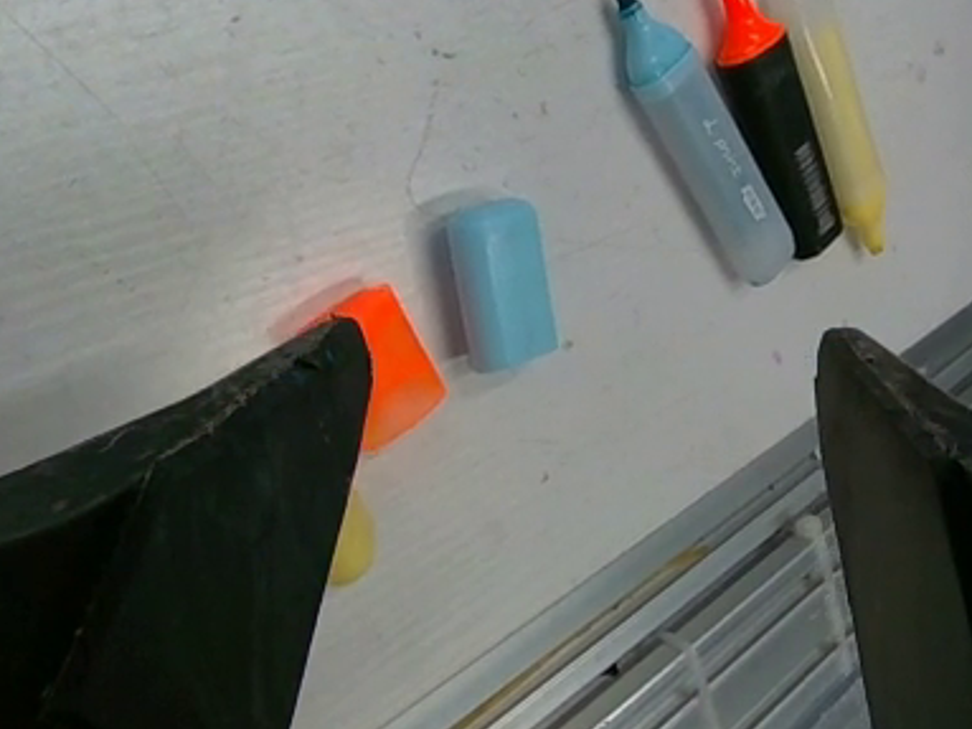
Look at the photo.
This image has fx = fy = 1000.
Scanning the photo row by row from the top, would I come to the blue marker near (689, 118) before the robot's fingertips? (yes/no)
Yes.
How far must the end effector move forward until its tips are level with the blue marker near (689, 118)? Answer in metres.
Approx. 0.126 m.
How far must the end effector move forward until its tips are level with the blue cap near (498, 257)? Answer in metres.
Approx. 0.068 m.
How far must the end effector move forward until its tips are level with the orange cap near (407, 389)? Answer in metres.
Approx. 0.038 m.
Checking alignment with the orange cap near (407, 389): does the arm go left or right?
Left.
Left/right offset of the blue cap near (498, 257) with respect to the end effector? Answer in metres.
Left by 0.025 m.
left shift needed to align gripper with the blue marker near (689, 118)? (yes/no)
No.
